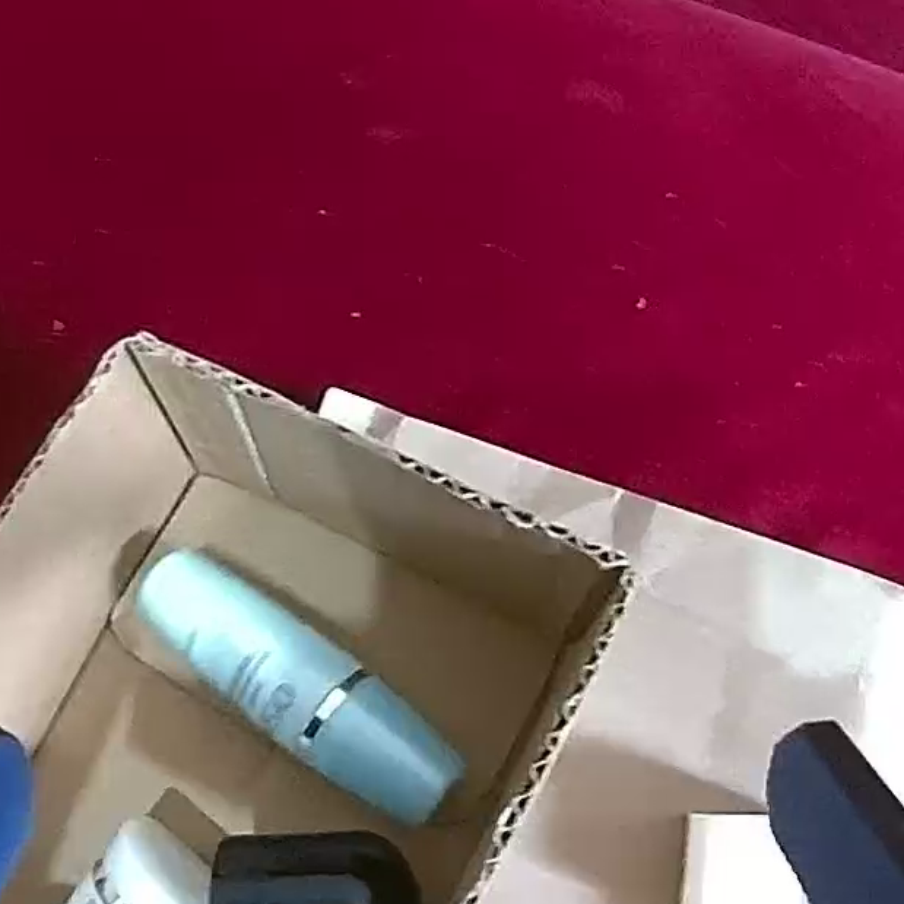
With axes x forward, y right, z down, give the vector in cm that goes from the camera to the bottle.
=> 19.0, -2.5, 4.8
